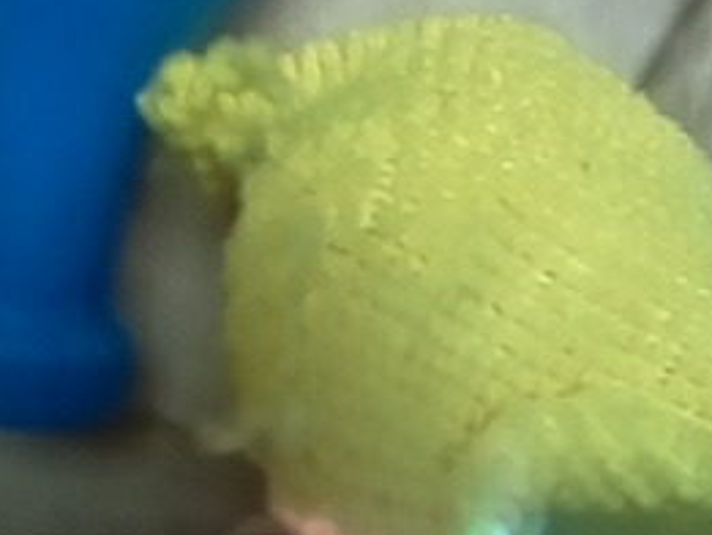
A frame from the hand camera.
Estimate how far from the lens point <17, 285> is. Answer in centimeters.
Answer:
Close to 7.2 centimeters.
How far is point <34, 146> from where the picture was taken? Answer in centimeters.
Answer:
I'd say 7.0 centimeters.
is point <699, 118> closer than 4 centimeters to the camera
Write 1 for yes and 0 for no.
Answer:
0
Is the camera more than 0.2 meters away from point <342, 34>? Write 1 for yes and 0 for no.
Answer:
0
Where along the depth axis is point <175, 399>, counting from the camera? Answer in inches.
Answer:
Maybe 3.3 inches.
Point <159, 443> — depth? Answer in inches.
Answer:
It's roughly 3.3 inches from the lens.
